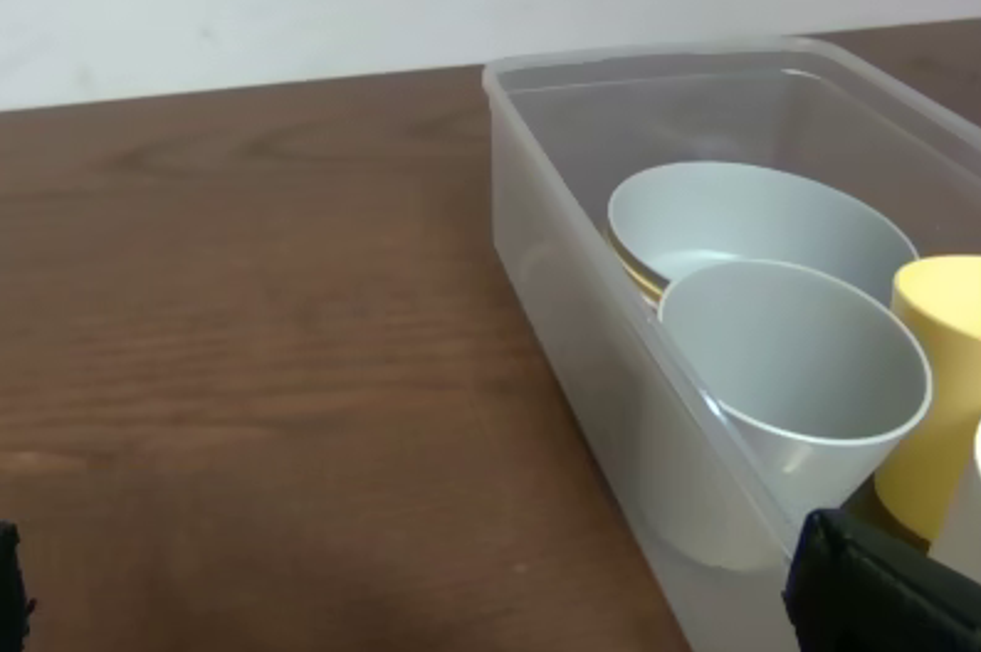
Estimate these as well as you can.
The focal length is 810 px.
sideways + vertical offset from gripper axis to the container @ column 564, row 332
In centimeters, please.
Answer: Right by 7.2 centimeters; down by 9.6 centimeters.
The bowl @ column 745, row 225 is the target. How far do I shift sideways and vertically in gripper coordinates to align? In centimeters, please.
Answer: Right by 16.6 centimeters; down by 7.3 centimeters.
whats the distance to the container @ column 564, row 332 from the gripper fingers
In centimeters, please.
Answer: 24.8 centimeters.
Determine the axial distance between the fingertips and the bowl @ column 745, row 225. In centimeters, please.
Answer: 27.7 centimeters.
